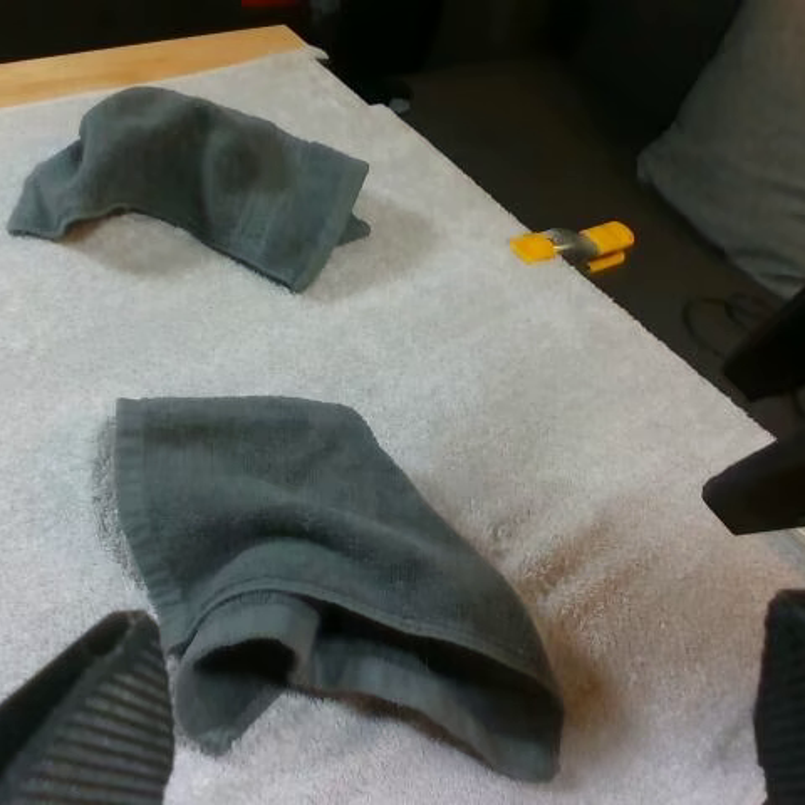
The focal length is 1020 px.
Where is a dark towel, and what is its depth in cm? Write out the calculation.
Pixel: (299, 566)
Edges: (138, 564), (517, 599)
Size in pixels = √((517 − 138)² + (599 − 564)²) = 381 px
Physical size ≈ 19.0 cm
Distance = focal length × physical size / size in pixels = 1020 × 19.0 / 381 = 50.9 cm
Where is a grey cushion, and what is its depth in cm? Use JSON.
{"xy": [758, 163], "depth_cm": 131.1}
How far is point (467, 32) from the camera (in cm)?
158.1
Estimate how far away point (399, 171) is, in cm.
83.6
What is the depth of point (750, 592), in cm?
63.5
